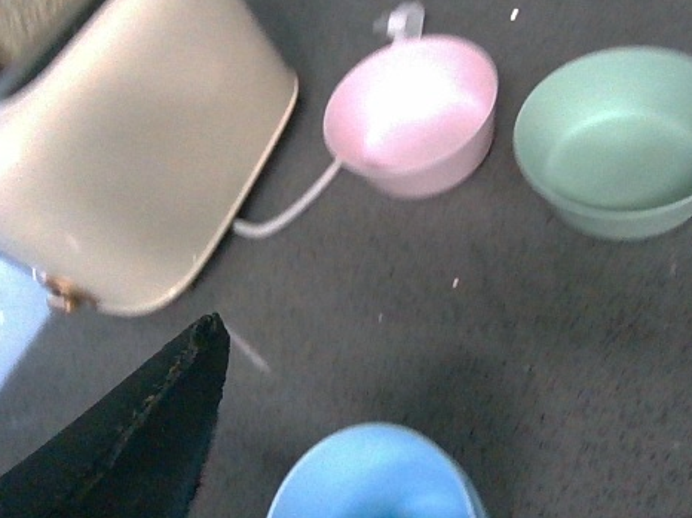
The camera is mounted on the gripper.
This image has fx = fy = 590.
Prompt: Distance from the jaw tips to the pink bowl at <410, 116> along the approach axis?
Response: Roughly 32.5 centimeters.

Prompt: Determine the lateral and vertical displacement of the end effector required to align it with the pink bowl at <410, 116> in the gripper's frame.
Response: In the end effector's frame, pointing the fingers straight at the pink bowl at <410, 116> calls for a shift of 0.4 centimeters to the left and 9.7 centimeters down.

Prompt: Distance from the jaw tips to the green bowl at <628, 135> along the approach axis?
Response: Roughly 25.8 centimeters.

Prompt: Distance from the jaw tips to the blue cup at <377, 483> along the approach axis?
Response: Roughly 7.8 centimeters.

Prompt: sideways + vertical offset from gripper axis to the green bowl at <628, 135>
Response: You'd move 13.0 centimeters to the right and 8.2 centimeters down.

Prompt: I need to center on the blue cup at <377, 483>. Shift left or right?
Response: From what I can see, left.

